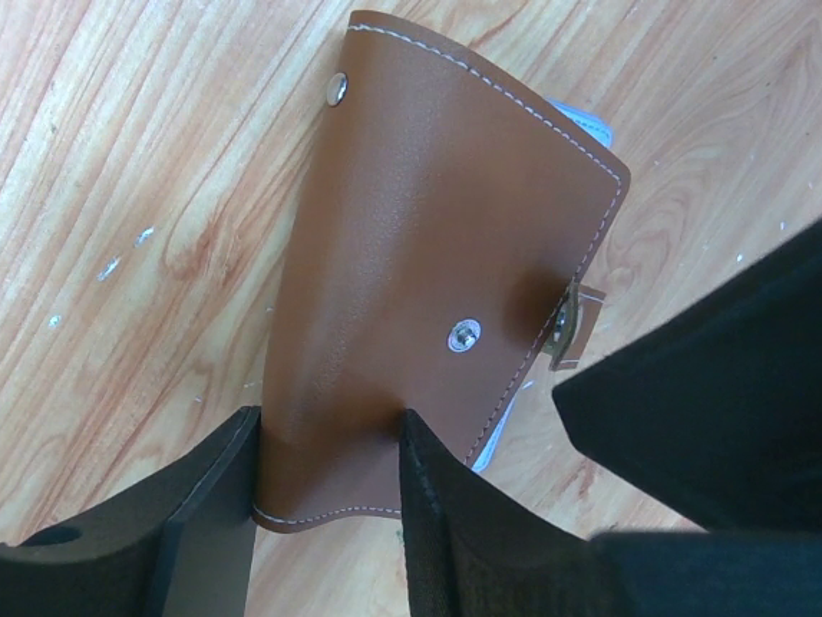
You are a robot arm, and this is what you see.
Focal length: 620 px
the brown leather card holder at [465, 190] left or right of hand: right
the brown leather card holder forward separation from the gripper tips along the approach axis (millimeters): 27
